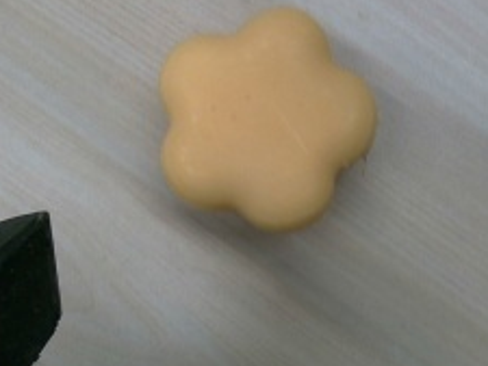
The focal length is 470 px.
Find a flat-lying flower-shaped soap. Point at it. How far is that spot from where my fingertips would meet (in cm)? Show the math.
Where the fingertips would meet: at (281, 226), depth ≈ 11.2 cm
Flat-lying flower-shaped soap: at (272, 111), depth ≈ 12.7 cm
Forward = object depth - fingertip depth = 12.7 - 11.2 = 1.5 cm
Right of the fingertips ≈ -0.1 cm
Down from the fingertips ≈ -3.0 cm
Distance = sqrt(forward^2 + right^2 + down^2) = sqrt(1.5^2 + (-0.1)^2 + (-3.0)^2) = 3.4 cm
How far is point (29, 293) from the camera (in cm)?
7.9
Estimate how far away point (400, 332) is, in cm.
16.0
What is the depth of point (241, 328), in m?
0.163
